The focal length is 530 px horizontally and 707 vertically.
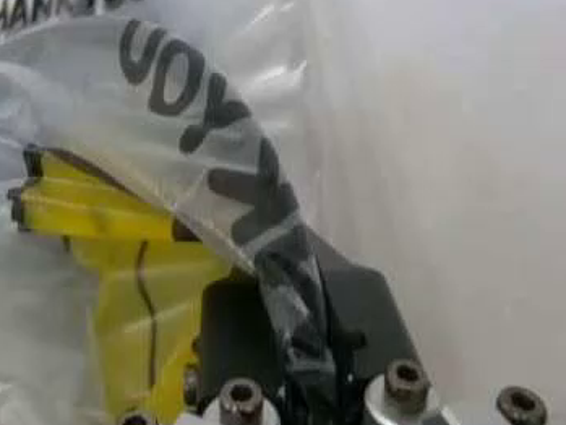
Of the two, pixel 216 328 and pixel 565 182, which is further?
pixel 565 182

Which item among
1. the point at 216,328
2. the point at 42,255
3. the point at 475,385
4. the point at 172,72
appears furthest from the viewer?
the point at 475,385

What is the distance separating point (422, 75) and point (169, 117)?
27.4 cm

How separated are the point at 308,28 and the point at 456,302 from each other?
193 mm

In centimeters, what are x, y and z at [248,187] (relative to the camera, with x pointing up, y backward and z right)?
(0.4, -11.7, -0.8)

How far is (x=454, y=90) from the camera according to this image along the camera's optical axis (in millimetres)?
368

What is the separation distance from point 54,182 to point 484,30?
0.966 feet

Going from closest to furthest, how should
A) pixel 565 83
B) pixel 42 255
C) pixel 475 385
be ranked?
pixel 42 255 < pixel 565 83 < pixel 475 385

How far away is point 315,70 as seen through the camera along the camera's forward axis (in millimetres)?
369

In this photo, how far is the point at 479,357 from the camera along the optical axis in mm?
427

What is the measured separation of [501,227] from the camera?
391 millimetres

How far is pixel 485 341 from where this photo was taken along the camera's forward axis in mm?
421

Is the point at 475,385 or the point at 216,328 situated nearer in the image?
the point at 216,328

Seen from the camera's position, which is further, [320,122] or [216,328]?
[320,122]

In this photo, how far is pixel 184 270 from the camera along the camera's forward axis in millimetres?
134

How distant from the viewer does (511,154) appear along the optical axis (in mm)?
373

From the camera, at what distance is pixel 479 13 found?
0.350 meters

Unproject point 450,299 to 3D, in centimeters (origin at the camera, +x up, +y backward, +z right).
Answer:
(-5.1, -41.6, 12.7)

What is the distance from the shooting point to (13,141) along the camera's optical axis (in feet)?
0.482

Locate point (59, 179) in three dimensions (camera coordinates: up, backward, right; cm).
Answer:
(0.7, -14.1, -6.2)

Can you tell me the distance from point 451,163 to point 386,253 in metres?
0.070

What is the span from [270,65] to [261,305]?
26.7cm

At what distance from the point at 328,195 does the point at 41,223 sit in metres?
0.260
